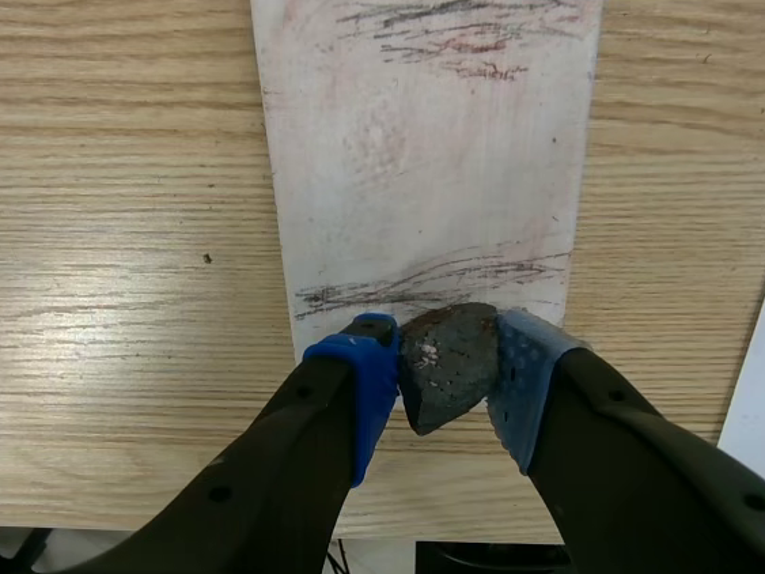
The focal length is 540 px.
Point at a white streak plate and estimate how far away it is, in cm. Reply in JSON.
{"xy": [405, 162], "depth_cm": 10.4}
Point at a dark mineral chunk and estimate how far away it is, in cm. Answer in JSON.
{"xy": [449, 355], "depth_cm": 12.6}
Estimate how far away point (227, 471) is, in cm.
8.0
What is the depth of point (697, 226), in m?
0.120
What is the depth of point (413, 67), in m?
0.096
